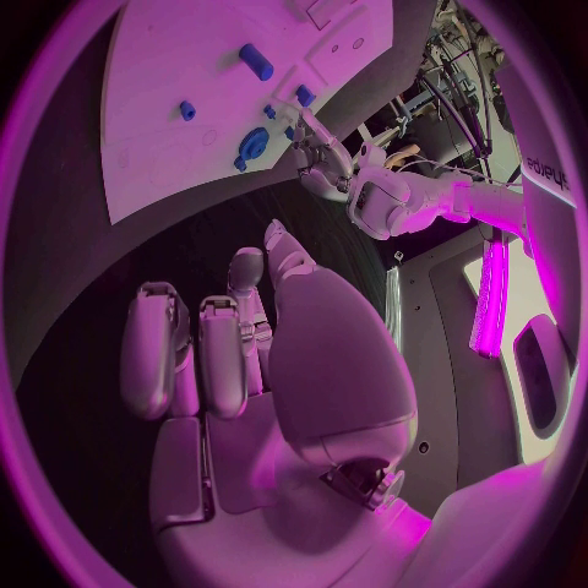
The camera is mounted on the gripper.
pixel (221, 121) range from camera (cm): 16.3
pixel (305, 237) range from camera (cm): 115.9
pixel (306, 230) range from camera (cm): 118.9
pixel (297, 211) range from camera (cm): 114.6
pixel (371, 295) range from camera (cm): 180.0
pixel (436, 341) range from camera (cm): 118.3
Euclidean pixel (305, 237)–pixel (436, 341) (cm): 146.5
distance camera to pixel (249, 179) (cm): 37.9
